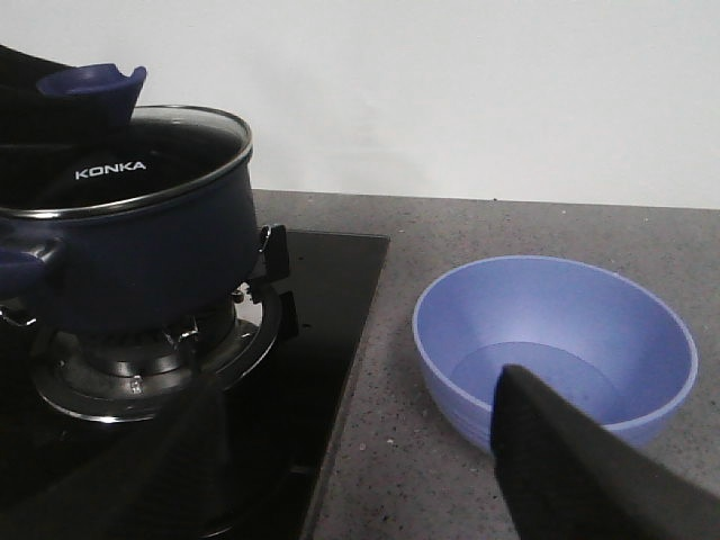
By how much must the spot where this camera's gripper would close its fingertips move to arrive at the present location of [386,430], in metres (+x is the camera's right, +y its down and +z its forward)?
(0.013, 0.075, 0.227)

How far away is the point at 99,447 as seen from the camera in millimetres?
334

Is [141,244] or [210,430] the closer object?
[210,430]

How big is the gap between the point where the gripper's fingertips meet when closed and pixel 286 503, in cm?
21.1

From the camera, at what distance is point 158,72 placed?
23.60 inches

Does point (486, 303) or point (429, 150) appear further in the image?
point (429, 150)

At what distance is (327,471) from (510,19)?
42.0 centimetres

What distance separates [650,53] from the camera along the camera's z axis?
19.74 inches

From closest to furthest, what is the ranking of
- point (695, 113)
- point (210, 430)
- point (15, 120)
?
1. point (210, 430)
2. point (15, 120)
3. point (695, 113)

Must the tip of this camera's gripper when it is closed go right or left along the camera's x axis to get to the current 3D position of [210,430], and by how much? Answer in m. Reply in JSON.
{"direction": "left", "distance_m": 0.029}

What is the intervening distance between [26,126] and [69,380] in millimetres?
170

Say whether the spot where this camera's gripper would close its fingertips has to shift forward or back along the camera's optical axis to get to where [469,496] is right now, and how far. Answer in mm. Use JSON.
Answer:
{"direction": "forward", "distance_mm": 186}

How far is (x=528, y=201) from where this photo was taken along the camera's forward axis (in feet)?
1.97

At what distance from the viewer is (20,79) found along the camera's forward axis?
32.6cm

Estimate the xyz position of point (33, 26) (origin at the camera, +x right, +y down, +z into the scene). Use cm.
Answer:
(-35.8, -25.1, 60.1)

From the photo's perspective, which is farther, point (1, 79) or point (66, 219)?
point (1, 79)

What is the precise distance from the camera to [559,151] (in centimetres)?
56.5

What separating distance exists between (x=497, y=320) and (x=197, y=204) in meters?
0.21

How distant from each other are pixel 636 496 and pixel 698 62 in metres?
0.55

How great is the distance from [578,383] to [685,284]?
0.18m

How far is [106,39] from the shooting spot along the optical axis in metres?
0.59

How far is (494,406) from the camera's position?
0.12 meters

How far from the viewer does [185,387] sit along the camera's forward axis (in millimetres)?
361

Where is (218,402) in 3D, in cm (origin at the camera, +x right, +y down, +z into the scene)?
(-2.8, 2.7, 10.5)

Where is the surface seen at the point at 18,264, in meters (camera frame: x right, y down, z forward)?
(-0.167, 0.003, 0.269)

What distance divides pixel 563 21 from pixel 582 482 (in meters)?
0.51

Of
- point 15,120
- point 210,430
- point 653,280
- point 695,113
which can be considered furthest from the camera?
point 695,113
